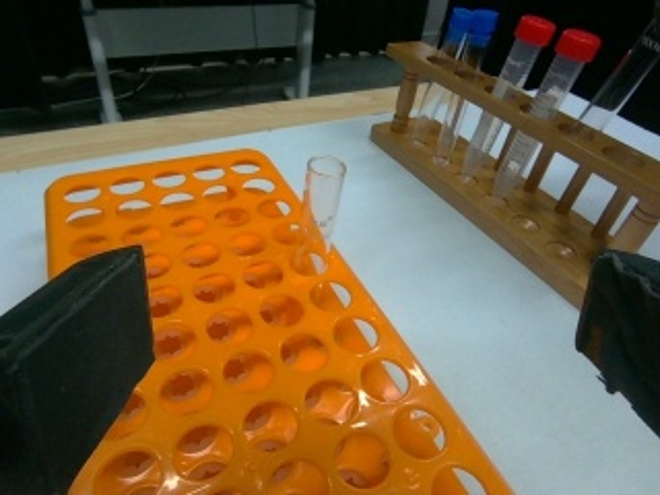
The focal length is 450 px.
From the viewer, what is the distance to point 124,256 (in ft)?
0.26

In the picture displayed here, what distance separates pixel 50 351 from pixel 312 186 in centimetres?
12.4

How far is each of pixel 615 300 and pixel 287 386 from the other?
0.11 m

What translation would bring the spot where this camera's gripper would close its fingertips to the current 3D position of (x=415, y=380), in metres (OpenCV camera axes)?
(0.024, 0.042, 0.053)

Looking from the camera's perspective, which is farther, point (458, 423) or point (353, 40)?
point (353, 40)

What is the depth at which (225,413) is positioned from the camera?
0.15m

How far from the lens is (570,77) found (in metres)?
0.26

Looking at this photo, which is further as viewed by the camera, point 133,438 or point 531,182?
point 531,182

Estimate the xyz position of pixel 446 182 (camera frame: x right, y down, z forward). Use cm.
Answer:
(8.9, -5.0, 34.5)

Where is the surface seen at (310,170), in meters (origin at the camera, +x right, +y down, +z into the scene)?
(-0.007, -0.029, 0.171)

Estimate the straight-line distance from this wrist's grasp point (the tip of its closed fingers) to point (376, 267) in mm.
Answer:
173

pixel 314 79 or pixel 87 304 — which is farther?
pixel 314 79

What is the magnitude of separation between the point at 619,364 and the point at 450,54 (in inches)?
11.88

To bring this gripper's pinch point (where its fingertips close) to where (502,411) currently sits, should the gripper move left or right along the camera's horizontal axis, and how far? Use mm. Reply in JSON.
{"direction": "right", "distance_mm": 76}

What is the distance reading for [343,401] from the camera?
161mm

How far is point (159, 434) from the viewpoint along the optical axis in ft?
0.47

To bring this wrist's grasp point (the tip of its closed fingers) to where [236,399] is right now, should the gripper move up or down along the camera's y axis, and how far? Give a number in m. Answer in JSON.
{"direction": "down", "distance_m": 0.045}

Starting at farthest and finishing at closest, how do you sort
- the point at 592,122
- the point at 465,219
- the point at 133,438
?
1. the point at 465,219
2. the point at 592,122
3. the point at 133,438

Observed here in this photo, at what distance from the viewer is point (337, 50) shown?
238.6 cm

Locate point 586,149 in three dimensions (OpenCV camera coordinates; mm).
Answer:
(143, -54, 250)

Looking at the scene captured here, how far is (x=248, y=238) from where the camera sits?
0.22 m

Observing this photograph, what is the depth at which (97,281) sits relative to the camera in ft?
0.23

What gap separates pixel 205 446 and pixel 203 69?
2200mm

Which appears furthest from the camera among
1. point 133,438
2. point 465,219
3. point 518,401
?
point 465,219

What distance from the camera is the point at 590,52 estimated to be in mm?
252

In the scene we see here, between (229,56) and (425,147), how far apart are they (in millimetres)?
2004

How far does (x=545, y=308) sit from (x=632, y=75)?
135 millimetres
